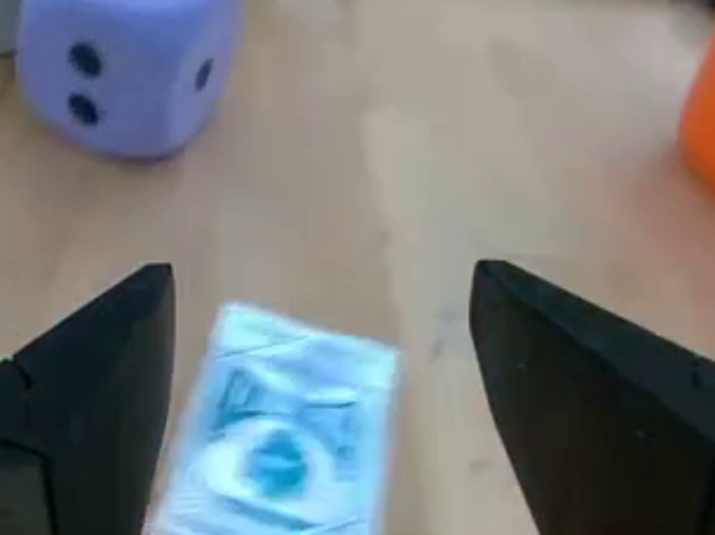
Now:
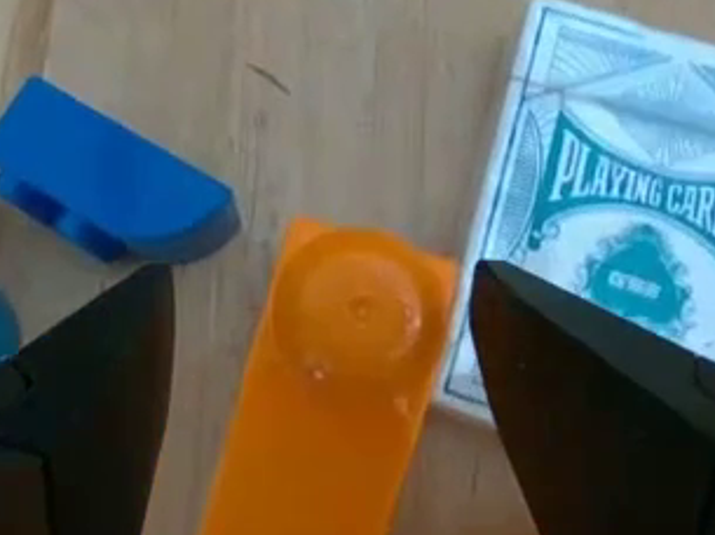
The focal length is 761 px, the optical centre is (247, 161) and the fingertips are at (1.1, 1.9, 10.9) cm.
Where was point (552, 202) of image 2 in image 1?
[228, 414]
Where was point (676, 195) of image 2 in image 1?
[302, 412]
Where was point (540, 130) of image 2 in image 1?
[223, 374]
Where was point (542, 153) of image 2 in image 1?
[223, 387]
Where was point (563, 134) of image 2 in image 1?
[236, 377]
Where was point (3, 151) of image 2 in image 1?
out of view
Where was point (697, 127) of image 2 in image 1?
[316, 375]
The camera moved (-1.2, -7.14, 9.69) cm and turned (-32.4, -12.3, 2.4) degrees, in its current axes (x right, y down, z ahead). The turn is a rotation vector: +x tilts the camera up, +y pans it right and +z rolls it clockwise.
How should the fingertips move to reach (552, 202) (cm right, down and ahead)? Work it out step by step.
Same point in image 1: (228, 414)
Lens distortion: small
Without the rotation = (228, 414) rotated by (32.4, 12.3, -2.4) degrees = (398, -33)
Parallax in y = -33 - 202 = -235 px
Pixels from centre = -33 - 161 = -194 px
Depth = (focal length * move down - pixels from centre * move ahead) / parallax = (761 * (-7.14) - (-194) * 9.69) / (-235) = (-5433.54 - (-1879.86)) / (-235) = -3553.68 / (-235) = 15.1 cm
Right of the camera = (x - centre x) * depth / focal length = (552 - 247) * 15.1 / 761 = 6.1 cm
Down from the camera = (y - centre y) * depth / focal length = (202 - 161) * 15.1 / 761 = 0.8 cm
From the fingertips = (right, down, depth) - fingertips = (6.1, 0.8, 15.1) - (1.1, 1.9, 10.9) = (5.0, -1.1, 4.2) cm
Between the fingers? no
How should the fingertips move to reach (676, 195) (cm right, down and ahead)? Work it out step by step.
Same point in image 1: (302, 412)
Lens distortion: small
Without the rotation = (302, 412) rotated by (32.4, 12.3, -2.4) degrees = (474, -38)
Parallax in y = -38 - 195 = -233 px
Pixels from centre = -38 - 161 = -199 px
Depth = (focal length * move down - pixels from centre * move ahead) / parallax = (761 * (-7.14) - (-199) * 9.69) / (-233) = (-5433.54 - (-1928.31)) / (-233) = -3505.23 / (-233) = 15.0 cm
Right of the camera = (x - centre x) * depth / focal length = (676 - 247) * 15.0 / 761 = 8.5 cm
Down from the camera = (y - centre y) * depth / focal length = (195 - 161) * 15.0 / 761 = 0.7 cm
From the fingertips = (right, down, depth) - fingertips = (8.5, 0.7, 15.0) - (1.1, 1.9, 10.9) = (7.4, -1.2, 4.1) cm
Between the fingers? no
